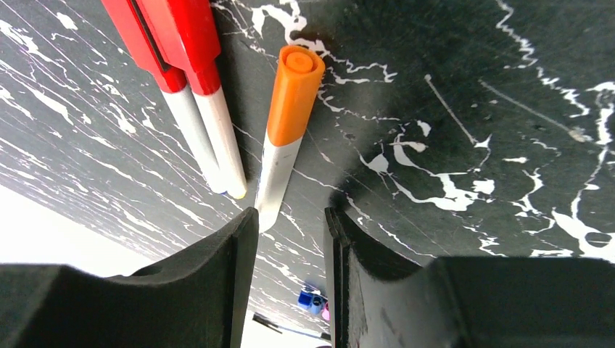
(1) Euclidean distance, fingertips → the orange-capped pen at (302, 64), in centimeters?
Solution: 8.6
